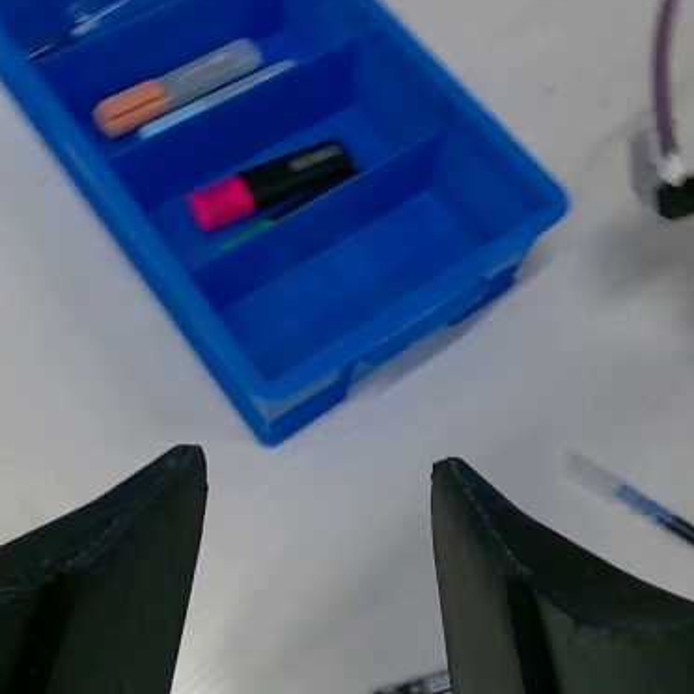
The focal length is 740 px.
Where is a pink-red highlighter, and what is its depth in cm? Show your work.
Location: (278, 180)
Edge pixels: (194, 215), (347, 153)
Size in pixels = sqrt((347 - 194)^2 + (215 - 153)^2) = 165 px
True size ≈ 10.4 cm
Depth = focal length * true size / size in pixels = 740 * 10.4 / 165 = 46.6 cm
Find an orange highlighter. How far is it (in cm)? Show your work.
Location: (133, 109)
Edge pixels: (97, 126), (255, 47)
Size in pixels = sqrt((255 - 97)^2 + (126 - 47)^2) = 177 px
True size ≈ 11.9 cm
Depth = focal length * true size / size in pixels = 740 * 11.9 / 177 = 49.8 cm
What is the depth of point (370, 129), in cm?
48.2
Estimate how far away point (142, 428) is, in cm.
40.1
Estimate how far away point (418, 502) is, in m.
0.398
